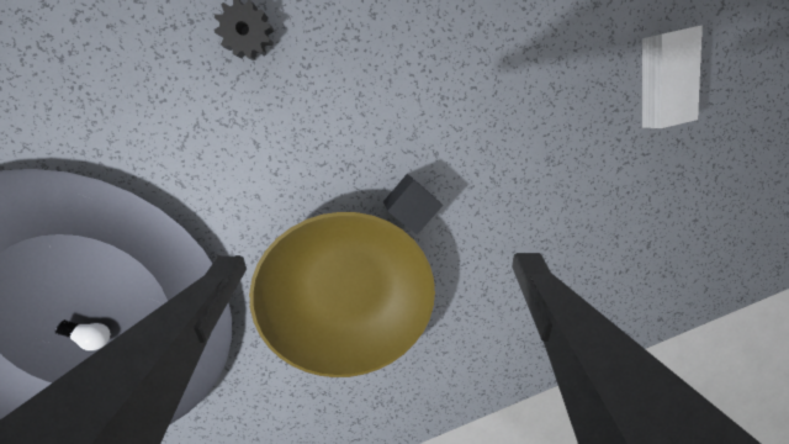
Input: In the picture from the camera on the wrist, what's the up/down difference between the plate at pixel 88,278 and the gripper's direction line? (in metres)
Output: down by 0.110
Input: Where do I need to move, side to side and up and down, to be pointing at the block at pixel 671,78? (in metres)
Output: right by 0.231, up by 0.028
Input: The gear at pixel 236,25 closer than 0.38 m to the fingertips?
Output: yes
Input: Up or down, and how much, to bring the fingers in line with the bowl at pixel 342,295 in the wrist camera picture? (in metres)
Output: down by 0.147
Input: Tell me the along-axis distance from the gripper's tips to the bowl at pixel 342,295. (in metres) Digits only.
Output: 0.141
